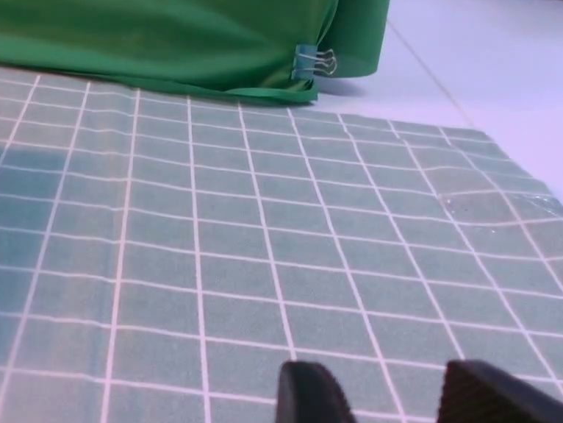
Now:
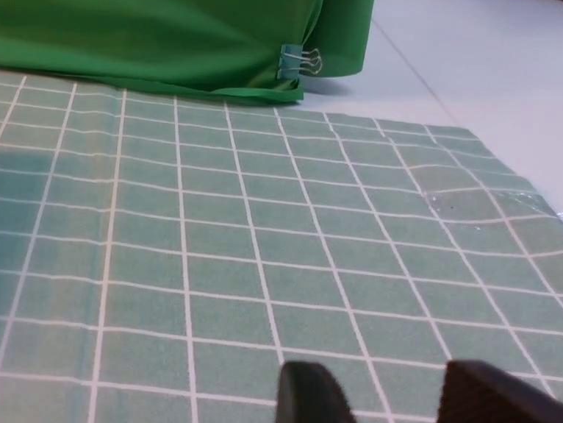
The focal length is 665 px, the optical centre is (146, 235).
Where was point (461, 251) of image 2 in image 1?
[476, 254]
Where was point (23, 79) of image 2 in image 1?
[37, 77]
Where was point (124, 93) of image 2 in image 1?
[138, 93]
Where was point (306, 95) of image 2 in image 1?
[320, 95]
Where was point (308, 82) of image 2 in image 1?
[322, 83]
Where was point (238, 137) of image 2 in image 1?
[252, 138]
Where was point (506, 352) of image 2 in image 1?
[521, 356]
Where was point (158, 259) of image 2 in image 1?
[171, 258]
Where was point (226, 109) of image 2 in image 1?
[239, 110]
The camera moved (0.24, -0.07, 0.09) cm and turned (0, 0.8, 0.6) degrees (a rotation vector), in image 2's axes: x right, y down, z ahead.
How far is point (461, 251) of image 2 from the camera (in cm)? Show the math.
In image 1: (476, 254)
Lens distortion: small
Corrected for the turn = (476, 254) rotated by (0, -0.8, -0.6) degrees = (465, 250)
Parallax in x = 465 - 461 = 4 px, too small to triangulate
Depth ~ 45.4 cm
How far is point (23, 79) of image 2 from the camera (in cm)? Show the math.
In image 1: (37, 77)
Lens distortion: small
Corrected for the turn = (37, 77) rotated by (0, -0.8, -0.6) degrees = (26, 78)
Parallax in x = 26 - 23 = 3 px, too small to triangulate
Depth ~ 64.0 cm
